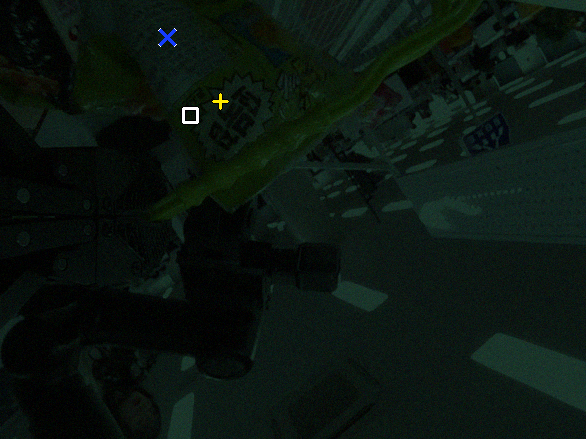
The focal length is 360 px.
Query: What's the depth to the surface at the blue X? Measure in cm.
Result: approximately 20.9 cm
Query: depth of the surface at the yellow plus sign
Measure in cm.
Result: approximately 19.2 cm
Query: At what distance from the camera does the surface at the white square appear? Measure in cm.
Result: approximately 19.0 cm
